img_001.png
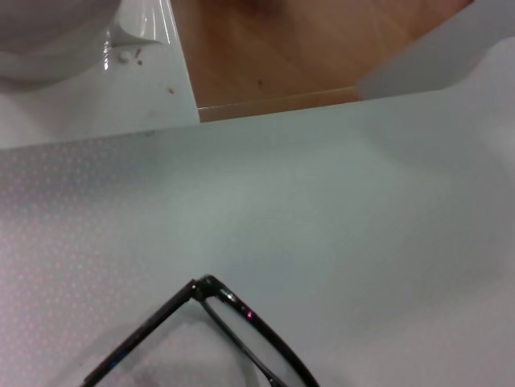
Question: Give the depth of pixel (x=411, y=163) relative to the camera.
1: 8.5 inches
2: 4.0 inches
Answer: 1: 8.5 inches

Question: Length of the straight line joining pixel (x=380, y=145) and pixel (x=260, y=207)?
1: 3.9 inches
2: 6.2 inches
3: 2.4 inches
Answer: 3: 2.4 inches

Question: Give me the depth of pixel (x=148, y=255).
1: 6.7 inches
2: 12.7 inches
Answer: 1: 6.7 inches

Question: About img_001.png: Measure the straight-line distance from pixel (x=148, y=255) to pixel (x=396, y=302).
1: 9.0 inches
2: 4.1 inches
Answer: 2: 4.1 inches

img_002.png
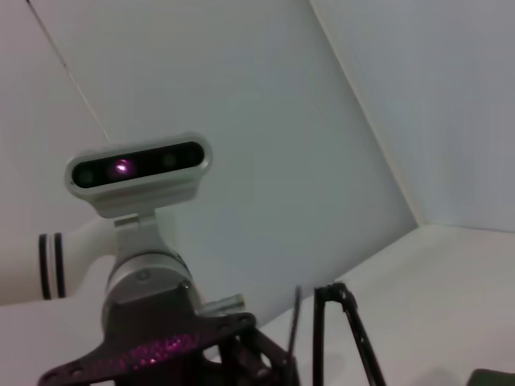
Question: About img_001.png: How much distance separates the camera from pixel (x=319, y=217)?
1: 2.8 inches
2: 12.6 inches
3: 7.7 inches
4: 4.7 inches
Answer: 3: 7.7 inches

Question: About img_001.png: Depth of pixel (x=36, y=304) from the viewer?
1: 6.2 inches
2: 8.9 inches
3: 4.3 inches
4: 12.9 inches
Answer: 1: 6.2 inches

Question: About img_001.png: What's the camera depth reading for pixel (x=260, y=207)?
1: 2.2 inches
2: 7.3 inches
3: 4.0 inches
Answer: 2: 7.3 inches

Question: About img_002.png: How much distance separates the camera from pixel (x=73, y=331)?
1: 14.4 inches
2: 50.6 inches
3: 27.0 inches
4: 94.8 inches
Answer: 3: 27.0 inches

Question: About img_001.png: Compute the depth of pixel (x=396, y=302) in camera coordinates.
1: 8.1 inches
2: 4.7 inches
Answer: 1: 8.1 inches

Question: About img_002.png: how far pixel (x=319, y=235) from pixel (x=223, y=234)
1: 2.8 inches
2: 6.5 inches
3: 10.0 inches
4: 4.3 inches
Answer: 2: 6.5 inches

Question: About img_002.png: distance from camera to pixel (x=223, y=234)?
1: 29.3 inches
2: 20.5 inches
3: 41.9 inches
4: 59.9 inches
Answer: 1: 29.3 inches

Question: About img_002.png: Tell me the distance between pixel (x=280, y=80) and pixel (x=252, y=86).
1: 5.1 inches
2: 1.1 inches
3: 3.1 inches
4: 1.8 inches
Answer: 4: 1.8 inches

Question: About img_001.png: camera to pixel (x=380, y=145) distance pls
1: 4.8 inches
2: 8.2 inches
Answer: 2: 8.2 inches

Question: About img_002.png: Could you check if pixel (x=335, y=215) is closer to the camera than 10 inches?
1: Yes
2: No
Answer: 2: No

